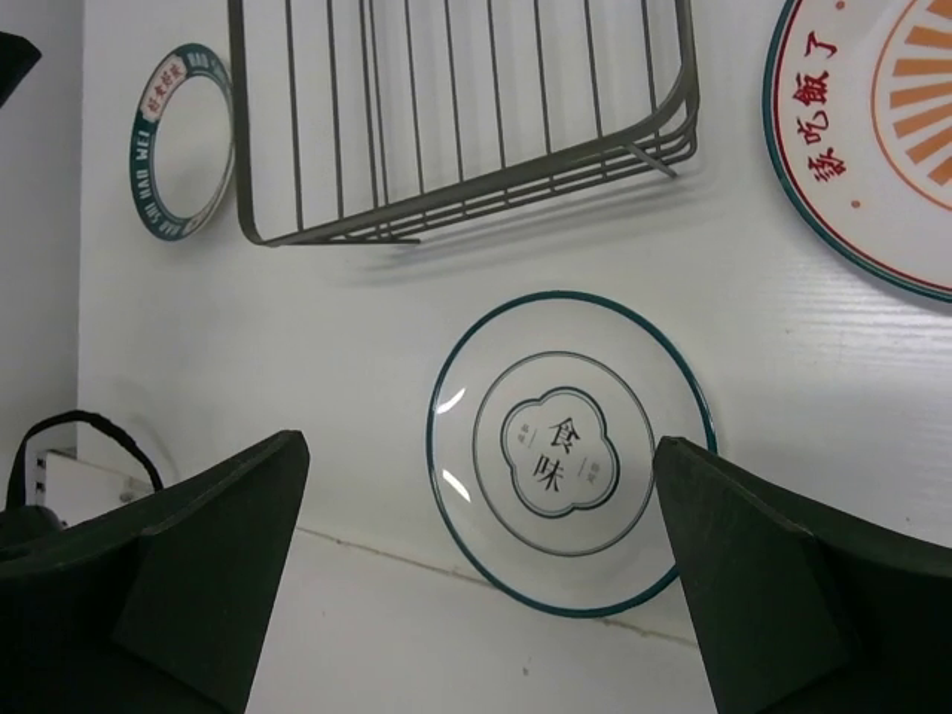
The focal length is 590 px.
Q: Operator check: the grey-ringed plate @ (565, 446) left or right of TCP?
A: right
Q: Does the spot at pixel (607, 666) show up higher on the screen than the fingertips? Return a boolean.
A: False
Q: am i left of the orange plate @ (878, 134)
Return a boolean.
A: True
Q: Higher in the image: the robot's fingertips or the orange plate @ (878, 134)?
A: The orange plate @ (878, 134)
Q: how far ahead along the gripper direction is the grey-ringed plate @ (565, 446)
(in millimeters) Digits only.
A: 105
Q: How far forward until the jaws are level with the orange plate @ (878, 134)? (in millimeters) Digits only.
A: 161
